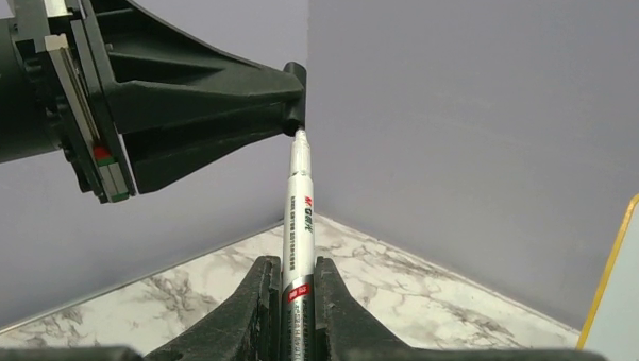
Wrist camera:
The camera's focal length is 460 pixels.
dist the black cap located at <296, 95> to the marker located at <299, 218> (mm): 76
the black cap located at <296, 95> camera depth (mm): 205
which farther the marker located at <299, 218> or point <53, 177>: point <53, 177>
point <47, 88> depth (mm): 163
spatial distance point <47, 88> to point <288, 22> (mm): 693
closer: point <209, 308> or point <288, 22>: point <209, 308>
